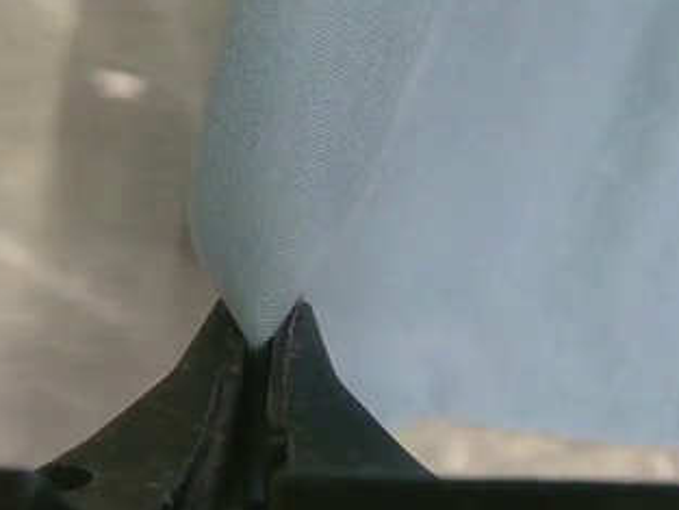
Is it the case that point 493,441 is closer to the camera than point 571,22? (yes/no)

No

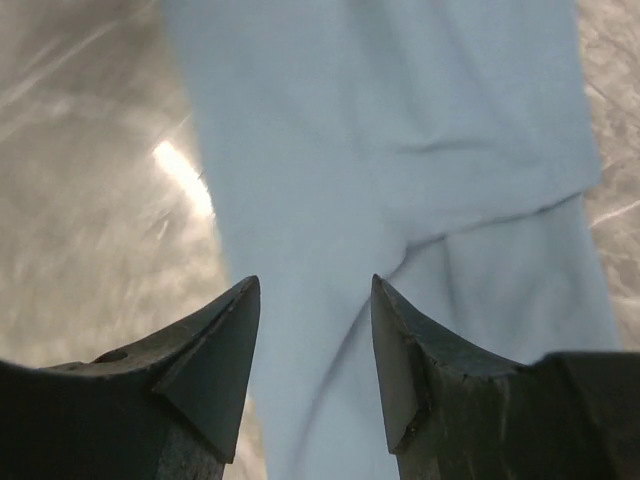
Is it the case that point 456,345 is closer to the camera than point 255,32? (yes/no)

Yes

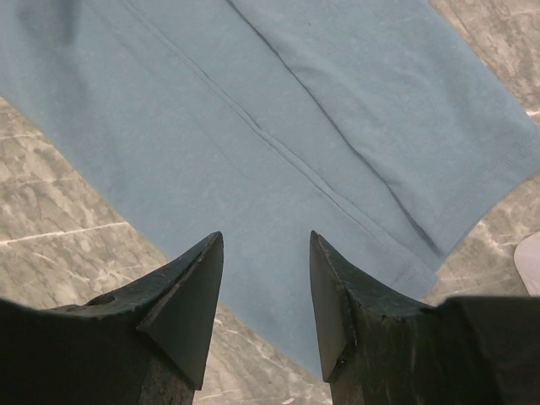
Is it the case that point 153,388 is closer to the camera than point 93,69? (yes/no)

Yes

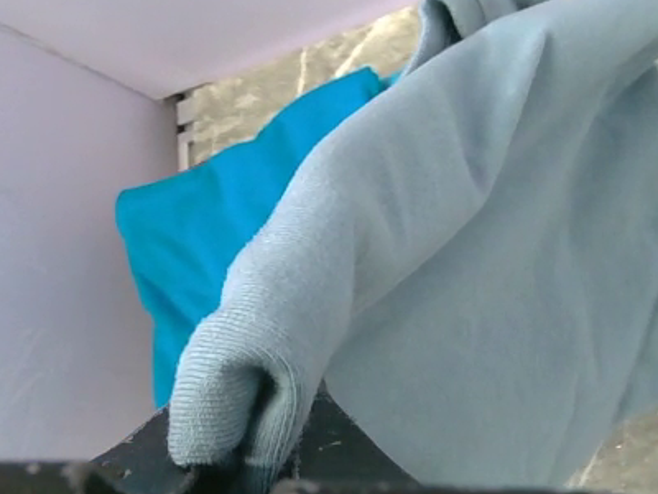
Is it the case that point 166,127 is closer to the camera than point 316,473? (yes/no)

No

